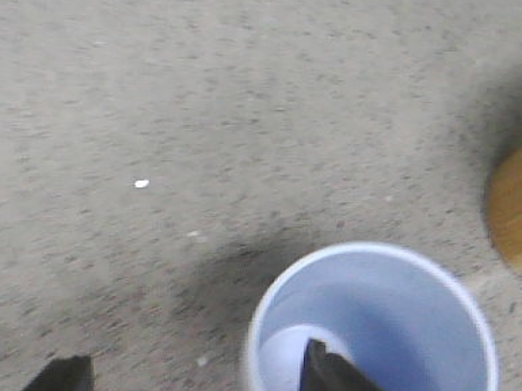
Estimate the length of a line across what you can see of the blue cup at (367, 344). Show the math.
Real size ≈ 7.8 cm
Opposite edges: (246, 341), (494, 349)
Apparent size = √((494 − 246)² + (349 − 341)²) = 248 px
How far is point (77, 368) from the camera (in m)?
0.111
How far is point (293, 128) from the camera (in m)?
0.342
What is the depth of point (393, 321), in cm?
25.2
